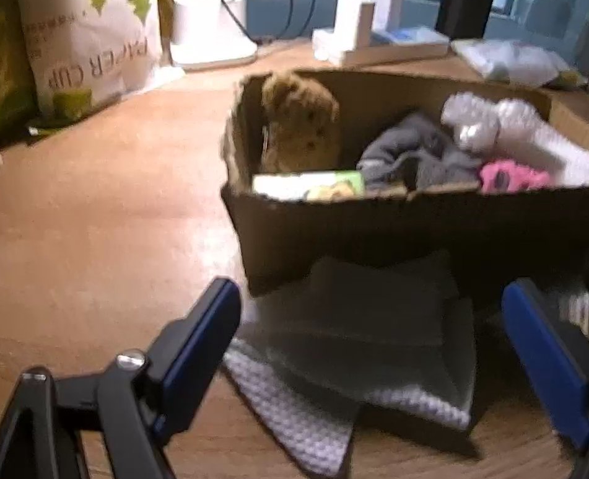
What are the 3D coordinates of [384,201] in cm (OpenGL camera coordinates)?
(3.8, 1.6, -15.7)

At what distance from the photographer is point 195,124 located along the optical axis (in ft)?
1.029

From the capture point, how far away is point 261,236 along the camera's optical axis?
0.580 ft

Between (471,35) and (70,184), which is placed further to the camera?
(471,35)

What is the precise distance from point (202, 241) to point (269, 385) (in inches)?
3.95

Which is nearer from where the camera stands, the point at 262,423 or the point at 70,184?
the point at 262,423

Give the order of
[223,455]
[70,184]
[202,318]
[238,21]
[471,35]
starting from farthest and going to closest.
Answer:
[471,35] > [238,21] > [70,184] > [223,455] > [202,318]

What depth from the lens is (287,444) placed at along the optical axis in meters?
0.147

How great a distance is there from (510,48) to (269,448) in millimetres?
545

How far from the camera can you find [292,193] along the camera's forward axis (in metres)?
0.207

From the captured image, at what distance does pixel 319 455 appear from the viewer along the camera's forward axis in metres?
0.142

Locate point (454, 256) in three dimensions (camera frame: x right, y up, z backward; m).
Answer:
(0.090, -0.011, -0.201)

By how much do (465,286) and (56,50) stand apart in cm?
36.5

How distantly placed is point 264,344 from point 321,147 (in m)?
0.130

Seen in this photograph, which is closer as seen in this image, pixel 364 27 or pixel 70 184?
pixel 70 184

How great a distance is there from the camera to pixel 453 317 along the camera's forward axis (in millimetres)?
171

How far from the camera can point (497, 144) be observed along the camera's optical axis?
233 mm

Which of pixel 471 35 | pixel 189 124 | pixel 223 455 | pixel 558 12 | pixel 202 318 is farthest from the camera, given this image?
pixel 558 12

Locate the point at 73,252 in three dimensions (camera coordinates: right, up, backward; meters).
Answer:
(-0.143, -0.013, -0.214)

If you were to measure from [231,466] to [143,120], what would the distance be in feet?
0.934

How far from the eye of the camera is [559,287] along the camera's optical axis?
0.170 m

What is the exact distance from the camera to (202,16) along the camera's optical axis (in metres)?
0.378

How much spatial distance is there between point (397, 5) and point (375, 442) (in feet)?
1.636
